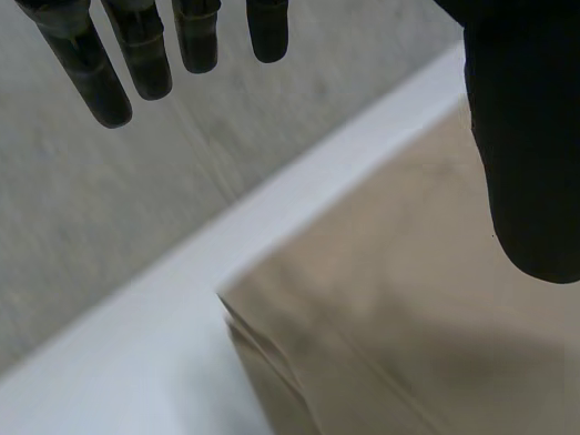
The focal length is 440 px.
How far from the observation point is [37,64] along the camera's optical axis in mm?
495

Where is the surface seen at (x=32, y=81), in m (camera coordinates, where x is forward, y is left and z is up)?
(0.495, 0.298, 0.157)

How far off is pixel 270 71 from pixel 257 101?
0.159 feet

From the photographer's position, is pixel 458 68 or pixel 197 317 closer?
pixel 197 317

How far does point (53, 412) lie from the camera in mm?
368

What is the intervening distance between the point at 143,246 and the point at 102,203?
0.08m

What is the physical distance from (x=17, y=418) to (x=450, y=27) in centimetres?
86.7

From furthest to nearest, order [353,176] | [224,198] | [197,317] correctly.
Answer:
[224,198] → [353,176] → [197,317]

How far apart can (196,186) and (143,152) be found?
84mm

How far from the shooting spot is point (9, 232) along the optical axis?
1.634 feet

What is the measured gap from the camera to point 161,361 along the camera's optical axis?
0.35 m

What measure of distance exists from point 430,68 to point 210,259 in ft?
1.69

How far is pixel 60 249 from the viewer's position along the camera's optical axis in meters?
0.53

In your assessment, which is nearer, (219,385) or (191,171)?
(219,385)

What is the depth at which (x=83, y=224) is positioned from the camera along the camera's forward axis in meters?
0.54

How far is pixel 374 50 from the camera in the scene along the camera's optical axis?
0.72 m

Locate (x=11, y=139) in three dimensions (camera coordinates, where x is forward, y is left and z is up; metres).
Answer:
(0.490, 0.320, 0.090)

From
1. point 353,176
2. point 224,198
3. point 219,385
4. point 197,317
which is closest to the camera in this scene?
point 219,385

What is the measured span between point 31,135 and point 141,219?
6.30 inches

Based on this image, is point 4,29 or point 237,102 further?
point 237,102

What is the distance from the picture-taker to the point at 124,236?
562 mm

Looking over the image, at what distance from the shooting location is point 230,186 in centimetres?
62.5

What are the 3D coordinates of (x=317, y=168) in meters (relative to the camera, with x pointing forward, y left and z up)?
(0.593, -0.037, 0.067)
